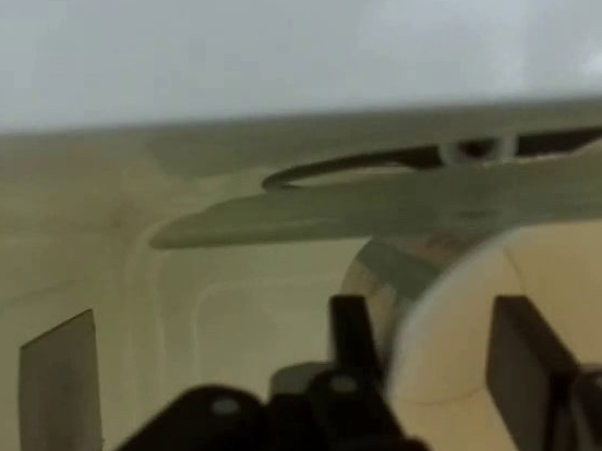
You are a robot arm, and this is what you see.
Along the viewing direction, how far away is point x=526, y=130? Answer in a sentence. -> Point x=526, y=130 is at a depth of 4.3in.
Any idea how far point x=212, y=89 is from point x=501, y=302? Answer in a sentence. -> A string stretched from point x=212, y=89 to point x=501, y=302 would measure 3.8in.
Tell me the distance between the camera and point x=524, y=61. Answer in a sentence. -> The range from the camera to point x=524, y=61 is 3.7in.
From the camera's point of view, which is nearer: point x=501, y=302 or point x=212, y=89? Answer in a sentence. -> Between point x=501, y=302 and point x=212, y=89, the lens is nearest to point x=212, y=89.
